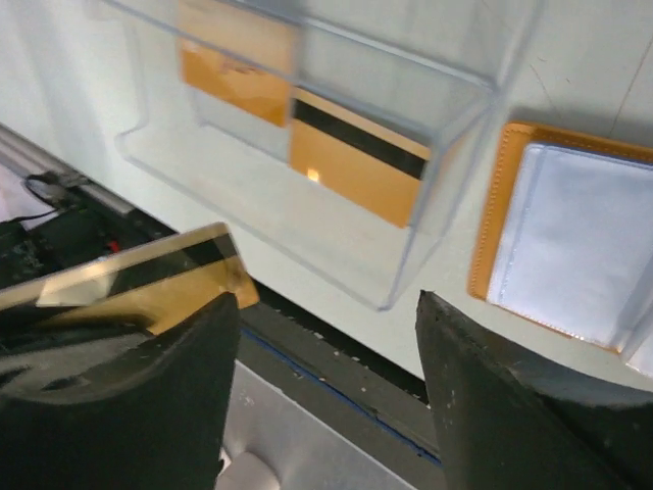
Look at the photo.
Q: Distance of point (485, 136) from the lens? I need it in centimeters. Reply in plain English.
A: The estimated depth of point (485, 136) from the camera is 20.0 cm.
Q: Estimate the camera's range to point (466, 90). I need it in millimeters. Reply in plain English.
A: Point (466, 90) sits 194 mm from the camera.
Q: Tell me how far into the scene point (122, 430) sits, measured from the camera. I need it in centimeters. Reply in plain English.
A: Point (122, 430) sits 6.4 cm from the camera.
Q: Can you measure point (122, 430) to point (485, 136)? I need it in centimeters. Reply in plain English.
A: Between point (122, 430) and point (485, 136), the distance is 18.7 cm.
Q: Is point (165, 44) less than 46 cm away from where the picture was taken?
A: yes
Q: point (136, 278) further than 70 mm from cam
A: yes
